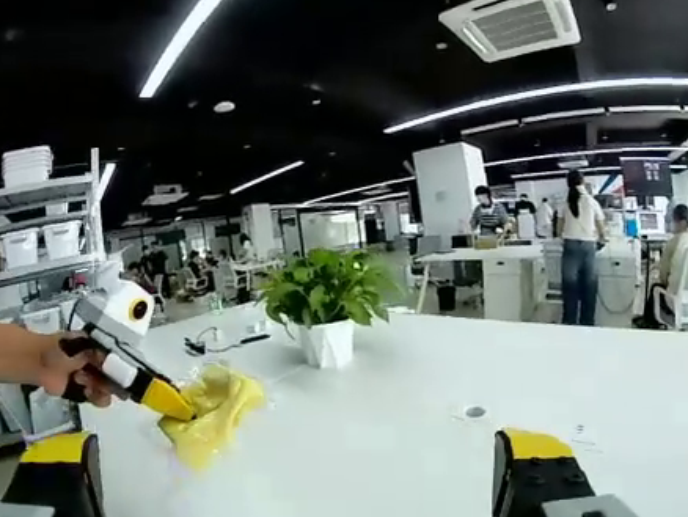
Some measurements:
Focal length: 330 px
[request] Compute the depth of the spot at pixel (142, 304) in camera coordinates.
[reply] 30.4 centimetres.
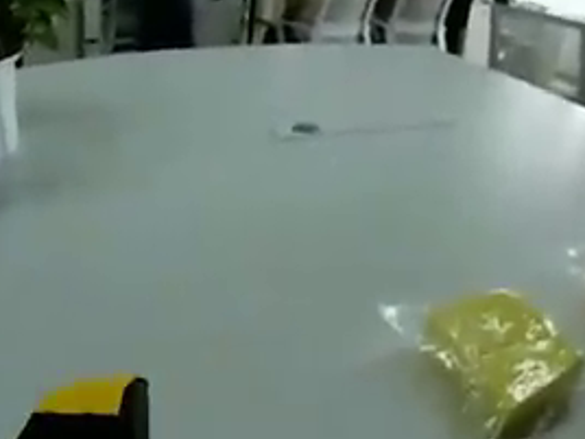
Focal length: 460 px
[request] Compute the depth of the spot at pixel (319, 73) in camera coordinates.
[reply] 80.7 centimetres.
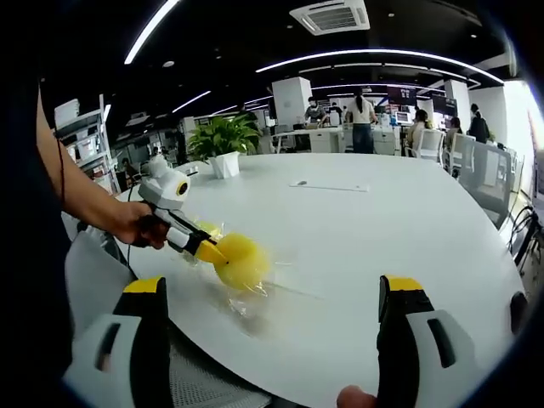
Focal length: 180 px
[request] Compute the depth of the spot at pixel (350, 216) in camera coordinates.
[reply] 42.1 centimetres.
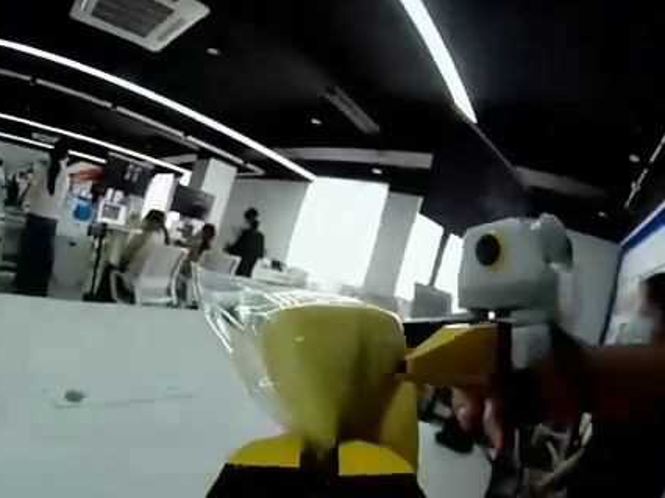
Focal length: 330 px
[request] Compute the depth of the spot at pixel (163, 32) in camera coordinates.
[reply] 192.2 centimetres.
